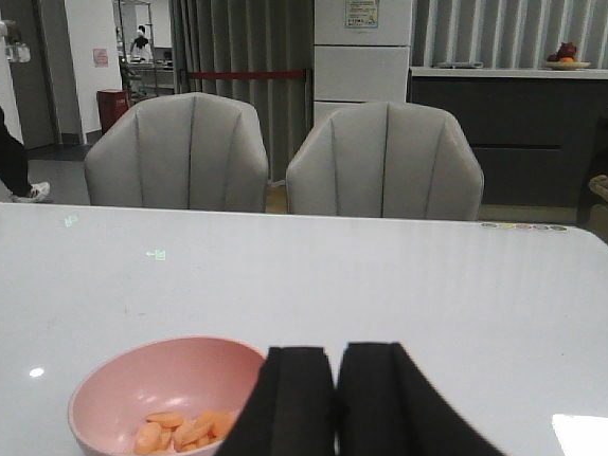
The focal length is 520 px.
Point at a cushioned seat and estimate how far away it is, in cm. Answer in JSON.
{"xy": [189, 150], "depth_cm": 142.8}
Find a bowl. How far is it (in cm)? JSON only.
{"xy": [189, 376], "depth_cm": 41.4}
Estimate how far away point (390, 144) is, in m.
1.338
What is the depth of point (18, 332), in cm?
53.6
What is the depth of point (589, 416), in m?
0.427
